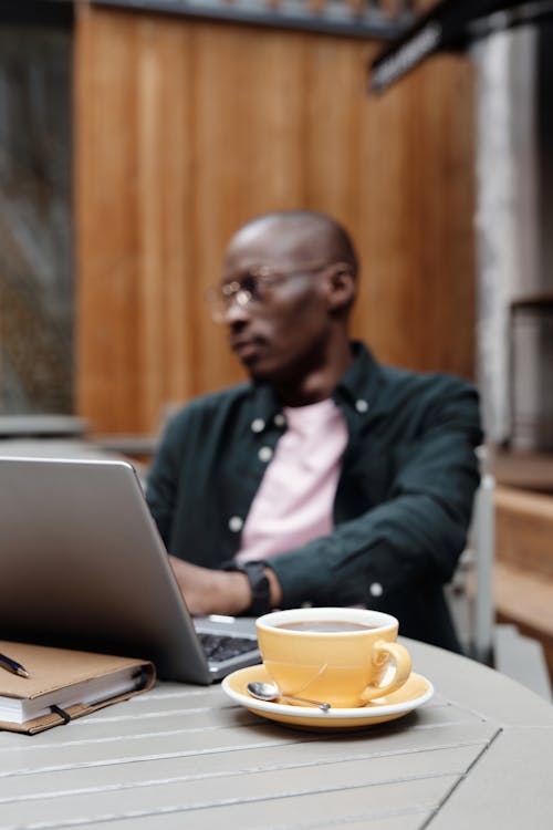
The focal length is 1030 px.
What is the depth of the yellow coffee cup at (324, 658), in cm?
76.0
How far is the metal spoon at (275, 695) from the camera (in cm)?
79.3
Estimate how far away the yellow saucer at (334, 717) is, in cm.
75.2
